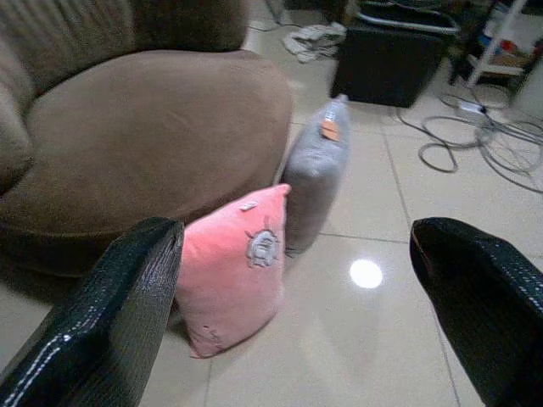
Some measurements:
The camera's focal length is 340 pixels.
- How much farther from the viewer is the surface at (x=31, y=298) than the grey pillow at (x=316, y=174)?
A: 0.304 meters B: 0.617 meters C: 0.074 meters D: 0.150 meters
- D
- Let me know the depth of the pink pillow at (x=231, y=267).
A: 1.008 meters B: 0.325 meters C: 0.573 meters D: 1.776 meters
- C
- Identify the one closer to the camera: the surface at (x=271, y=228) or the surface at (x=227, y=124).
A: the surface at (x=271, y=228) B: the surface at (x=227, y=124)
- A
- Please tell me the depth of the surface at (x=41, y=63) as seen from the camera.
A: 0.766 meters B: 1.311 meters C: 2.243 meters
- A
- Between the surface at (x=273, y=347) and the surface at (x=198, y=323), which is nearer the lens?
A: the surface at (x=273, y=347) B: the surface at (x=198, y=323)
- B
